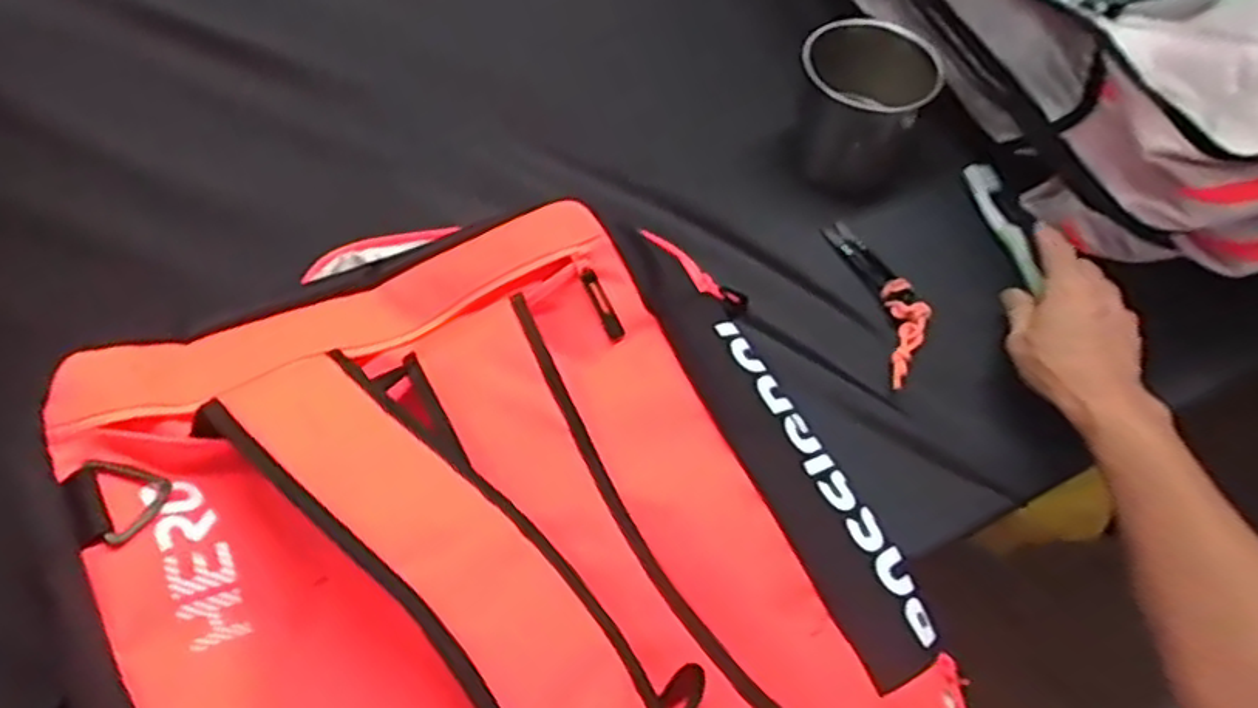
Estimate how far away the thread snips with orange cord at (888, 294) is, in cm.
63.6
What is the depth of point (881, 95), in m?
0.662
